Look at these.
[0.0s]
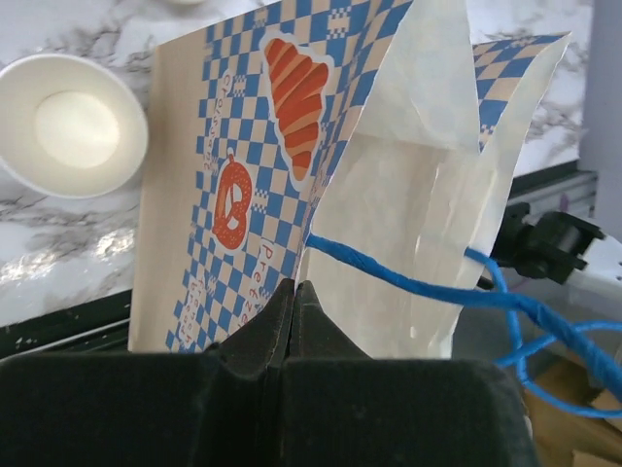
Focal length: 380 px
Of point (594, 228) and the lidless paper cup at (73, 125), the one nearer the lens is the lidless paper cup at (73, 125).
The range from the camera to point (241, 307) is 8 inches.
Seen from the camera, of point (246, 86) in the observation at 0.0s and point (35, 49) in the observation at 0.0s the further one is point (35, 49) in the observation at 0.0s.
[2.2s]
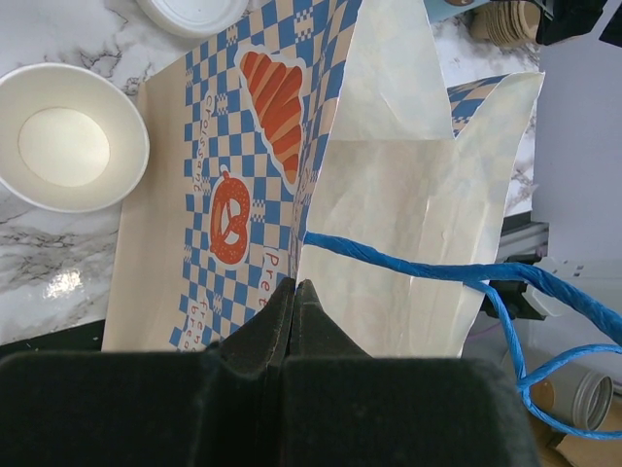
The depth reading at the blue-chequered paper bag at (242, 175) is 8 inches.
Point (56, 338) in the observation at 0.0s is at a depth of 14 inches.
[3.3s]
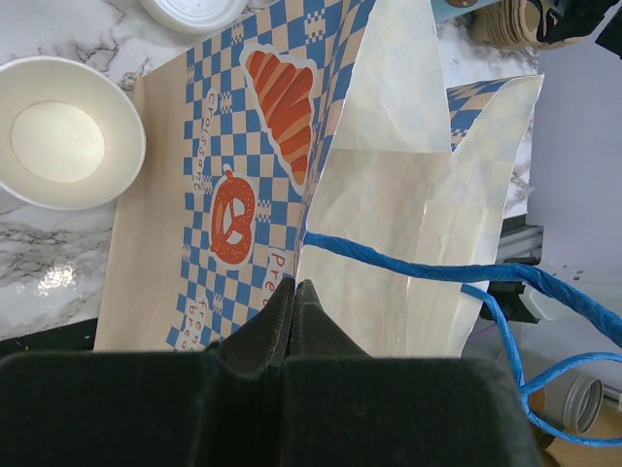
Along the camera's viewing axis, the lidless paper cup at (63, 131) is 12 inches out.
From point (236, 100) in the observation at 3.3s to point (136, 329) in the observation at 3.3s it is 8 inches.
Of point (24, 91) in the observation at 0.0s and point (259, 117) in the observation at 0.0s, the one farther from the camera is point (24, 91) in the observation at 0.0s.
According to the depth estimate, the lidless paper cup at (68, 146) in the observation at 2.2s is 12 inches from the camera.
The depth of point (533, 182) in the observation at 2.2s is 29 inches.
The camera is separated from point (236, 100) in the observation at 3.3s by 8 inches.
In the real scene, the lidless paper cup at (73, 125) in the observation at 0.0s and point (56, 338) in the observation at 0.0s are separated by 8 inches, point to point.
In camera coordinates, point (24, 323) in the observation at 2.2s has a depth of 12 inches.
